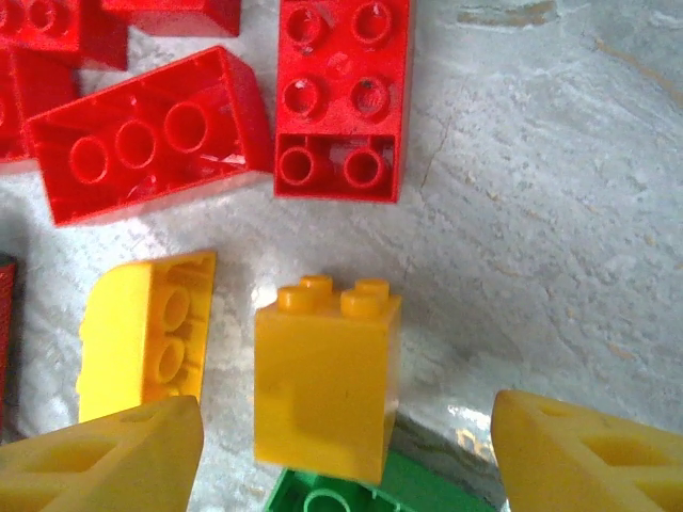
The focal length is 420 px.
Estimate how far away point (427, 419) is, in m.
0.123
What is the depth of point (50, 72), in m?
0.125
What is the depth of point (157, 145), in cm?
10.9
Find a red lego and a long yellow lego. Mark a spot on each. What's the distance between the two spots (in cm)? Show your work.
Red lego: at (345, 68), depth ≈ 9.8 cm
Long yellow lego: at (145, 320), depth ≈ 10.5 cm
Offset across the image ≈ 7.9 cm
Depth offset = 10.5 − 9.8 = 0.7 cm
Total distance = √(offset across the image² + depth offset²) = √(7.9² + 0.7²) = 7.9 cm
